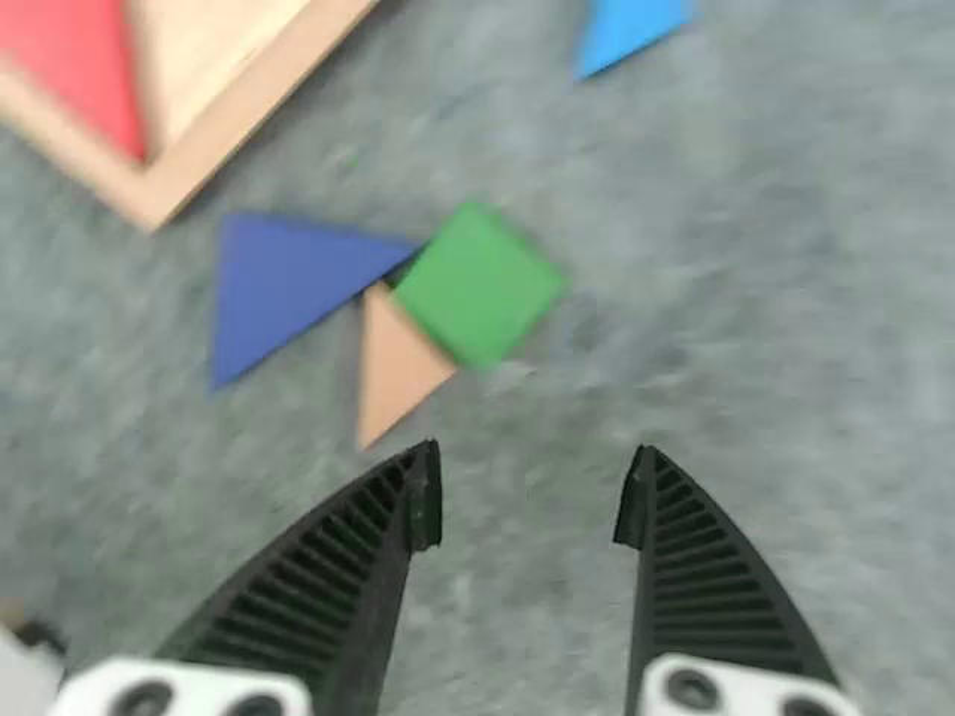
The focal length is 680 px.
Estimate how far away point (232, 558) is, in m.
0.204
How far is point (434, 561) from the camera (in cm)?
22.3
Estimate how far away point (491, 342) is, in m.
0.194
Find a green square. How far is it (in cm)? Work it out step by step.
Pixel: (478, 285)
Edges: (431, 338), (523, 237)
Apparent size = √((523 − 431)² + (338 − 237)²) = 137 px
Real size ≈ 3.8 cm
Distance = focal length × real size ÷ apparent size = 680 × 3.8 ÷ 137 = 18.9 cm
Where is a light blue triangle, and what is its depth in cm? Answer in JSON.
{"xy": [628, 30], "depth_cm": 18.1}
